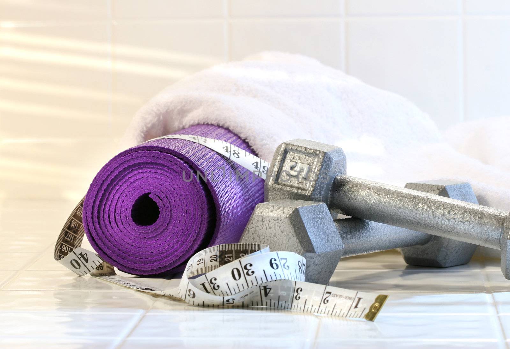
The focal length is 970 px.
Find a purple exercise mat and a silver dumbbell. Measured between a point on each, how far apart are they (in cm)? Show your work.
Purple exercise mat: pixel (167, 203), depth ≈ 85.2 cm
Silver dumbbell: pixel (352, 234), depth ≈ 82.4 cm
Difference across the image ≈ 16.2 cm
Depth difference = 85.2 − 82.4 = 2.8 cm
Straight-line distance = √(difference across the image² + depth difference²) = √(16.2² + 2.8²) = 16.4 cm
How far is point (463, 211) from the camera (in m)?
0.783
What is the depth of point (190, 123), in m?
1.017
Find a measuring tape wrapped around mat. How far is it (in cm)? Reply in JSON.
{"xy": [212, 262], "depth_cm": 80.6}
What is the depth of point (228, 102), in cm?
100.9
